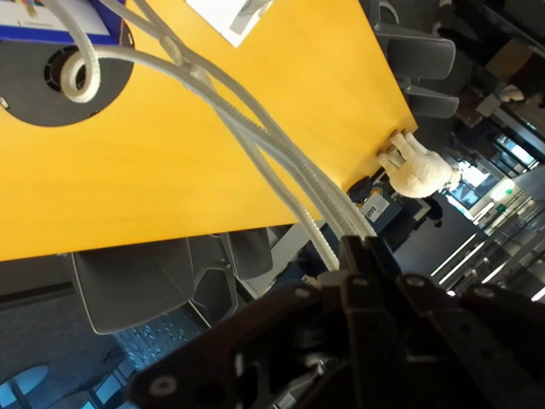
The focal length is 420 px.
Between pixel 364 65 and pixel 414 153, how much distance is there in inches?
44.03

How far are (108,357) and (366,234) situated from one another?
203.37 inches

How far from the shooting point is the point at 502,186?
875.9 cm

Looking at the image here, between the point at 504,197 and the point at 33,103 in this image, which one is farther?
the point at 504,197

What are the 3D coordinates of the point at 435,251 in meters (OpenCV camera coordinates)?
(3.285, 0.954, 8.251)

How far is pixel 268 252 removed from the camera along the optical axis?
7.313ft

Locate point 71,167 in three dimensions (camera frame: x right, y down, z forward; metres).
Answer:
(-0.392, -0.073, 0.830)

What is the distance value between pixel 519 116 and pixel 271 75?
8231 millimetres

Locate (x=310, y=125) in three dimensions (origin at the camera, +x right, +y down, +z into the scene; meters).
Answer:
(0.143, -0.295, 1.546)

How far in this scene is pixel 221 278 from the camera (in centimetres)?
224.9

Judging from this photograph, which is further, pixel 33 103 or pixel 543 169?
pixel 543 169

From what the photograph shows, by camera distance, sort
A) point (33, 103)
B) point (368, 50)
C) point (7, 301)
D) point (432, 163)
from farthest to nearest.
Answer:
point (7, 301) > point (432, 163) > point (368, 50) > point (33, 103)

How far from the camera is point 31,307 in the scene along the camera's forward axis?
291.0 cm

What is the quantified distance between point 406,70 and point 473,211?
7987 millimetres

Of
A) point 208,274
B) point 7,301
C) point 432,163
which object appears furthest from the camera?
point 7,301

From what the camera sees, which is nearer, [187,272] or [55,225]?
[55,225]

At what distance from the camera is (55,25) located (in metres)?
0.37

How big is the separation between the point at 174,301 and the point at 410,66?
4.264 ft

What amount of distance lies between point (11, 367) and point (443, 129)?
28.538 feet

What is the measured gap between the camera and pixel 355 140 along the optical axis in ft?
6.85

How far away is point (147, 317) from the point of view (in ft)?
4.06

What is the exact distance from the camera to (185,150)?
1076 mm

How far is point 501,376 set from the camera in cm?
7.8
